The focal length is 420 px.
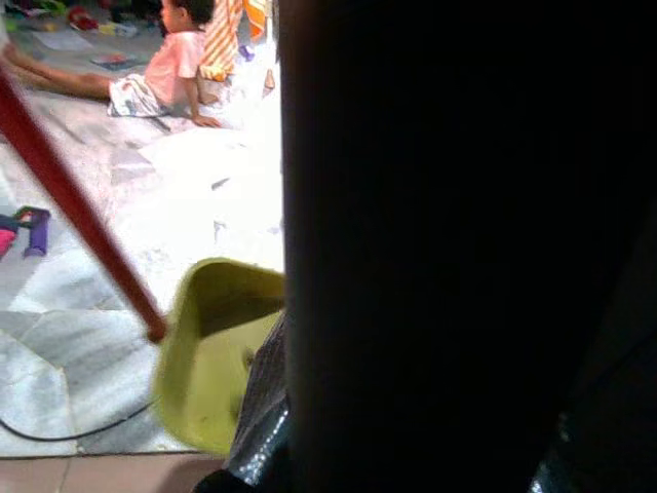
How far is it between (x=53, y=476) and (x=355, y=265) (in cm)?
91.7

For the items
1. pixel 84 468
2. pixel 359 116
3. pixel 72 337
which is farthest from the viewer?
pixel 72 337

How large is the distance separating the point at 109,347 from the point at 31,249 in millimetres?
394

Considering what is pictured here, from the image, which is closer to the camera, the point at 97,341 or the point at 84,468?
the point at 84,468

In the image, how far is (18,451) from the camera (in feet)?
2.445

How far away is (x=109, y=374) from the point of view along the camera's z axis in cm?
87.1

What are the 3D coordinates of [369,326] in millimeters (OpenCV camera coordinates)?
(6, 13, 63)

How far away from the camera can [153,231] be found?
1.203 m

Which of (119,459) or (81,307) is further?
(81,307)

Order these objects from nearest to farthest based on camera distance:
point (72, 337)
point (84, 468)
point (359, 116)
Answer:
point (359, 116)
point (84, 468)
point (72, 337)

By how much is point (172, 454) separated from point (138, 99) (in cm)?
137.1

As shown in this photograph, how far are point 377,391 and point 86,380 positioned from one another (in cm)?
96.8

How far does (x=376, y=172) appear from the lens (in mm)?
54

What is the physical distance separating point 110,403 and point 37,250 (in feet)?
1.647

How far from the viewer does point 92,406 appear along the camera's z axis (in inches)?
32.24

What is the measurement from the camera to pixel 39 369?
33.60 inches

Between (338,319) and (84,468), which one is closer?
(338,319)

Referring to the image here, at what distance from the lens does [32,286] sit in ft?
3.261

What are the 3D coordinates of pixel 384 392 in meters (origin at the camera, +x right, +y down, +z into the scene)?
(0.009, 0.025, 0.067)

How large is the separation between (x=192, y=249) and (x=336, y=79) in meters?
1.187

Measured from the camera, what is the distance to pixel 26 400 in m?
0.807

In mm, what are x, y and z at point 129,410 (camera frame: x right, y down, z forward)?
(-393, 336, 826)

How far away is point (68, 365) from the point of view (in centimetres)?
86.9
